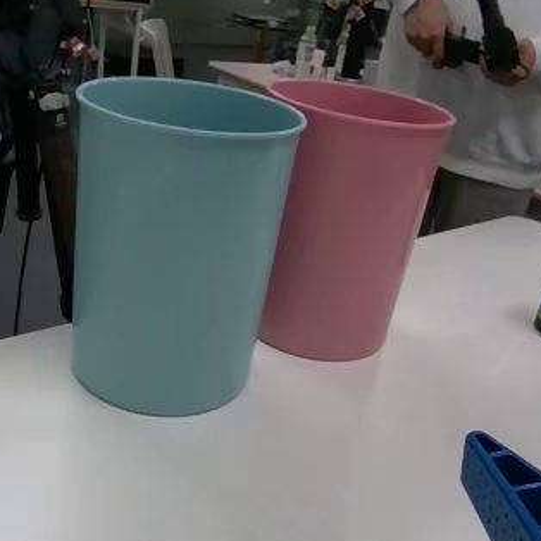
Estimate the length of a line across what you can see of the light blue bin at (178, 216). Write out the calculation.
Actual size ~ 13.2 cm
Edge pixels: (77, 245), (275, 249)
Size in the image = sqrt((275 - 77)**2 + (249 - 245)**2) = 198 px
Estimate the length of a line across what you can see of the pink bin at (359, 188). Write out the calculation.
Actual size ~ 23.9 cm
Edge pixels: (351, 359), (363, 88)
Size in the image = sqrt((363 - 351)**2 + (359 - 88)**2) = 271 px
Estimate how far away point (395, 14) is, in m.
1.120
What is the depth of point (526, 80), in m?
1.027
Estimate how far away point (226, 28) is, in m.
5.274
